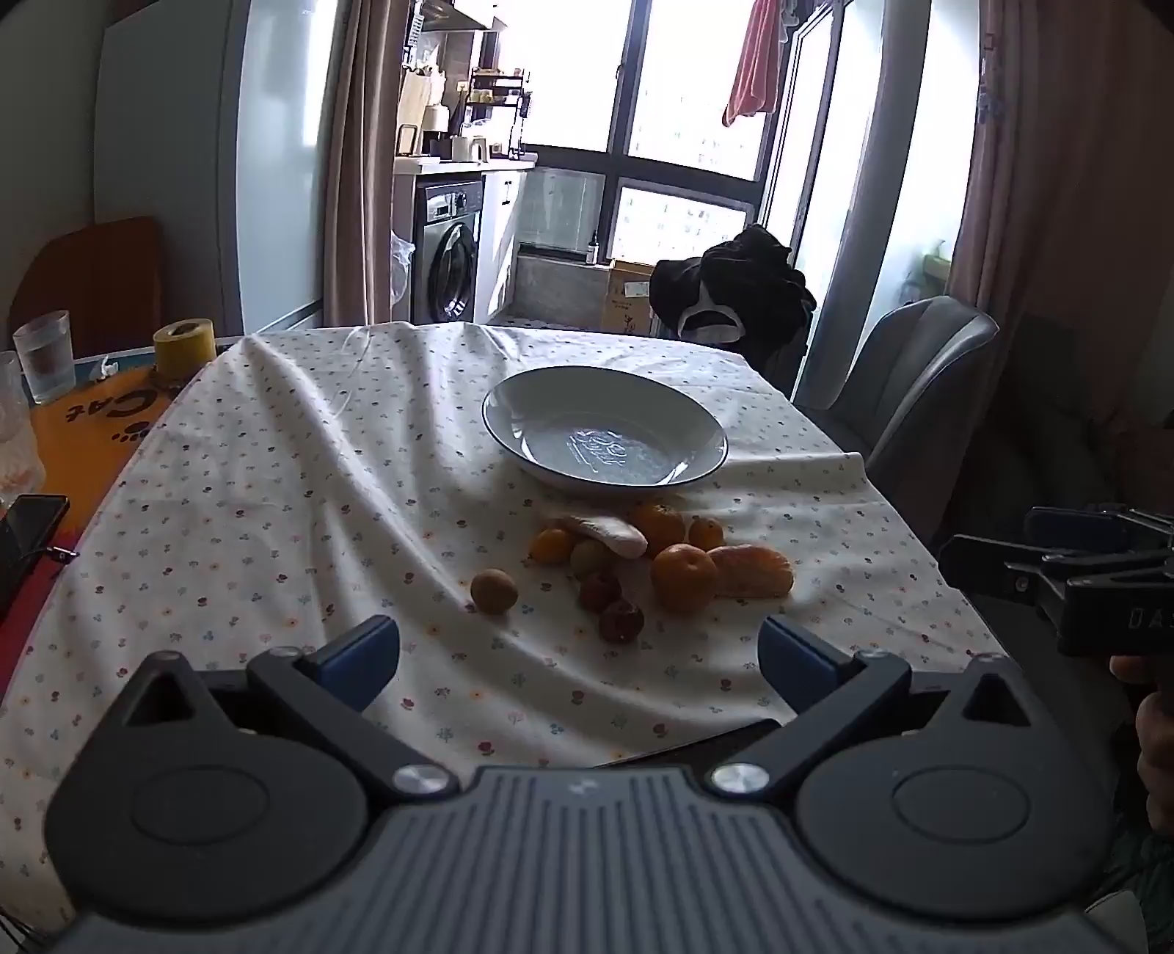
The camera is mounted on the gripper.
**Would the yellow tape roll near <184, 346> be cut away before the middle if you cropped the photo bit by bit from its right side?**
no

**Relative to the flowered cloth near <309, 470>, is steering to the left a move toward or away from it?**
toward

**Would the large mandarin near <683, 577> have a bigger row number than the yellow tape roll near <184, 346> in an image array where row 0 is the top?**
yes

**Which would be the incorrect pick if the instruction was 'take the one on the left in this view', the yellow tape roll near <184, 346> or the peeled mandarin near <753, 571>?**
the peeled mandarin

